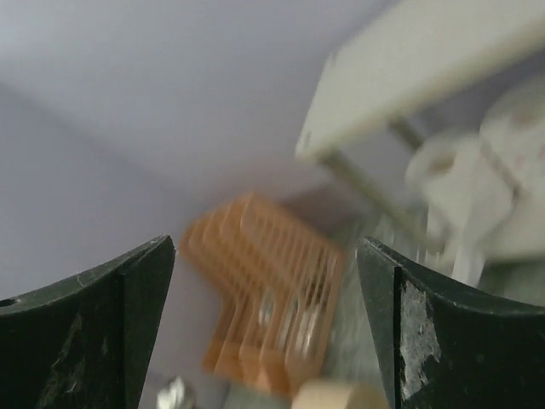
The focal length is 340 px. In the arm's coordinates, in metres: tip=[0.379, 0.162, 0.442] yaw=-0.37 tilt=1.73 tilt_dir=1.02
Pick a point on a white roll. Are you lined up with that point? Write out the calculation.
White roll: at (317, 394)
Spot straight below the gripper: (390, 315)
Gap right in the picture ≈ -0.278 m
Gap up in the picture ≈ 0.116 m (measured in the arm's xy plane; from this camera angle, the point appears below the landing spot)
Picture right, in the arm's axes = (cos(yaw), sin(yaw)) = (cos(-0.37), sin(-0.37)) = (0.932, -0.362)
Picture up, in the arm's axes = (-sin(yaw), cos(yaw)) = (0.362, 0.932)
Move = gap right × picture right + gap up × picture up = -0.278 × (0.932, -0.362) + 0.116 × (0.362, 0.932) = (-0.217, 0.209) m
New position = tip + move = (0.379, 0.162) + (-0.217, 0.209) = (0.162, 0.371) m
Length of the move = √((-0.217)² + 0.209²) = 0.301 m
Lined up (within 0.02 m)? 0.301 ≥ 0.02, so no
